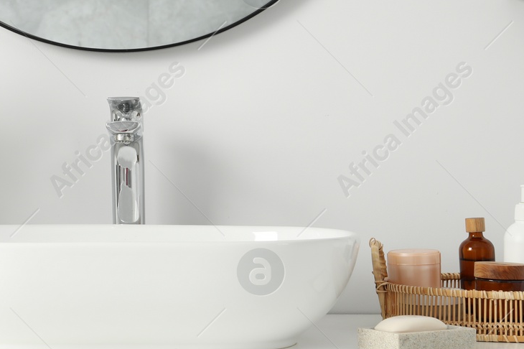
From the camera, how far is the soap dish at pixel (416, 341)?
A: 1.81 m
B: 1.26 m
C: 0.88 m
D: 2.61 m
B
